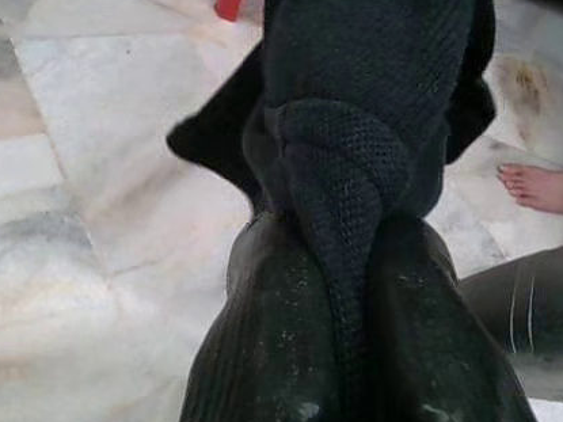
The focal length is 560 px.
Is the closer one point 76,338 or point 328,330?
point 328,330

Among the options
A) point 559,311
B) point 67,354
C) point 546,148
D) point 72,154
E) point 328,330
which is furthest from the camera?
point 546,148

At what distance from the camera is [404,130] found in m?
0.08

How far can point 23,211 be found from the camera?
88.3 cm

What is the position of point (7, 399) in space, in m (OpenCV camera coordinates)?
(-0.372, 0.256, 0.751)

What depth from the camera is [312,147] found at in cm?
7.5

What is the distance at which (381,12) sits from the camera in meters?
0.08

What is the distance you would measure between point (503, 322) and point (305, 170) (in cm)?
29.3

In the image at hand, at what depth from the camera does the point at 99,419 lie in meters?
0.76

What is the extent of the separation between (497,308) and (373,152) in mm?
293

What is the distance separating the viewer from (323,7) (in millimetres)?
87

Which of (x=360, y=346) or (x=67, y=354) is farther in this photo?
(x=67, y=354)

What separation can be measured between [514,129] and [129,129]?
2.569 ft

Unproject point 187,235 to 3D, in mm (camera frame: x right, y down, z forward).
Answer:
(-154, 40, 908)

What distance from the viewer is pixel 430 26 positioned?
8.1 centimetres

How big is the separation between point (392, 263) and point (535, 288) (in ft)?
0.93

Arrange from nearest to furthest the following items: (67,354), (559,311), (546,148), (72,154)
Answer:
(559,311), (67,354), (72,154), (546,148)

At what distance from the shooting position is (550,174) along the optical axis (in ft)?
3.48

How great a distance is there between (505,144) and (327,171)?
1.15 metres

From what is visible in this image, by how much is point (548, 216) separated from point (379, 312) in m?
1.11

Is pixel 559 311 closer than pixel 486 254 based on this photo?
Yes

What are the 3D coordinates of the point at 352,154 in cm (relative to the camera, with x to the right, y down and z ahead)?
(0.9, -0.8, 7.3)

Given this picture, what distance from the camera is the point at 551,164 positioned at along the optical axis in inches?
43.96
